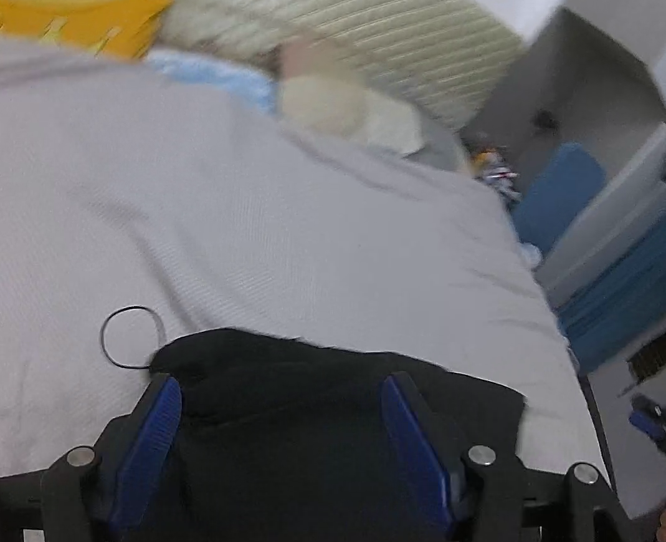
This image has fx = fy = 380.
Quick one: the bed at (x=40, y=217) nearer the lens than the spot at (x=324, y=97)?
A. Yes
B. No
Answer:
A. Yes
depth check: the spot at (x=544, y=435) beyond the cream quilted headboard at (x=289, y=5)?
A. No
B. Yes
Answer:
A. No
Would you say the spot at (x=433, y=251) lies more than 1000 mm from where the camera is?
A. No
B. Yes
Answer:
A. No
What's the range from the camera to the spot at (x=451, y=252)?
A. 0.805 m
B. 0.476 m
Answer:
A. 0.805 m
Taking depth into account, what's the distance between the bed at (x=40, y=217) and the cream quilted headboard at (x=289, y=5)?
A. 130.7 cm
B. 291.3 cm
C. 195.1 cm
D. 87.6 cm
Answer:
D. 87.6 cm
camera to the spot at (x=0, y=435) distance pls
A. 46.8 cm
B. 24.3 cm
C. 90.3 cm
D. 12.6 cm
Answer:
B. 24.3 cm
